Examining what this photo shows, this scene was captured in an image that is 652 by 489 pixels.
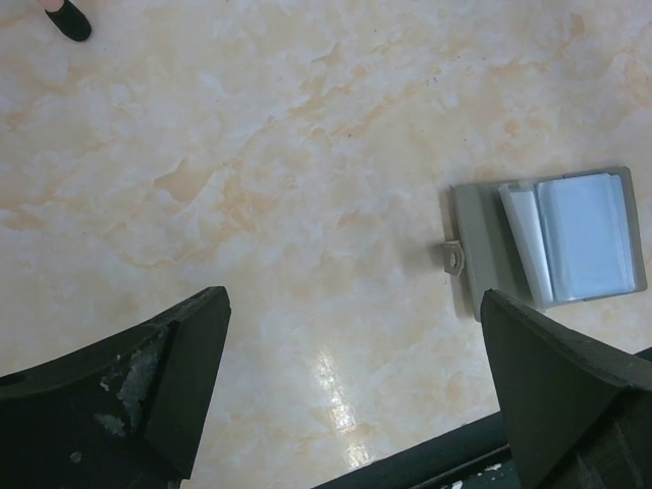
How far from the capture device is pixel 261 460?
320mm

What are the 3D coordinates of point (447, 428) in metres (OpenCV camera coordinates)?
(0.093, 0.141, 0.331)

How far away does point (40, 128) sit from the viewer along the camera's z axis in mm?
326

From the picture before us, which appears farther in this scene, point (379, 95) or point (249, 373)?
point (379, 95)

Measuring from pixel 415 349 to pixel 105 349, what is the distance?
0.271 metres

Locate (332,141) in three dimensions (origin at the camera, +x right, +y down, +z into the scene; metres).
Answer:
(0.006, -0.080, 0.340)

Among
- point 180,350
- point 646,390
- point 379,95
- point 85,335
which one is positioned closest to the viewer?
point 646,390

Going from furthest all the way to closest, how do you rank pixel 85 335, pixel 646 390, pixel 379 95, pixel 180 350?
pixel 379 95 → pixel 85 335 → pixel 180 350 → pixel 646 390

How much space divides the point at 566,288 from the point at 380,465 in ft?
0.649

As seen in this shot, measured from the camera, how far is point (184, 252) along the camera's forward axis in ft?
1.071

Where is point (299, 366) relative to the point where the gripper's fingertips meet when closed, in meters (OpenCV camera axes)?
(-0.028, 0.070, 0.177)

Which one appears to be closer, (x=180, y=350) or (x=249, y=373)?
(x=180, y=350)

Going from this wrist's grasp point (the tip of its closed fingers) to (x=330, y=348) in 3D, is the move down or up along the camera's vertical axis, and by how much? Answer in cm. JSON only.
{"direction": "down", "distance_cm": 5.8}

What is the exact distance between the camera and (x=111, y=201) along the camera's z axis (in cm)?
32.6

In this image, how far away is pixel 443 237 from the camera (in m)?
0.341

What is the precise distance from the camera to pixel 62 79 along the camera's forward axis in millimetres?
329

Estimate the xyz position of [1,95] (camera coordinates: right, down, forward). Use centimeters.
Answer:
(-23.2, -10.7, 32.6)

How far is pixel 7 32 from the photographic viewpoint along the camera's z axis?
0.329m

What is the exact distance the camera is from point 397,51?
34.9 centimetres

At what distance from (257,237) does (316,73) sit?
135mm

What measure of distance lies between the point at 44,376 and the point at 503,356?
0.109m

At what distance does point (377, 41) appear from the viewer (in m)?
0.348

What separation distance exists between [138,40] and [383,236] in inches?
9.29

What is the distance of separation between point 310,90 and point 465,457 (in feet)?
1.015

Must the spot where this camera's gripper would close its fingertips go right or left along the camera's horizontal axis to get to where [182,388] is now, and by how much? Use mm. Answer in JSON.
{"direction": "left", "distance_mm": 45}

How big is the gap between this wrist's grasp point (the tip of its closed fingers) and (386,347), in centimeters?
19.6

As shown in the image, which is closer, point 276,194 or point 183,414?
point 183,414
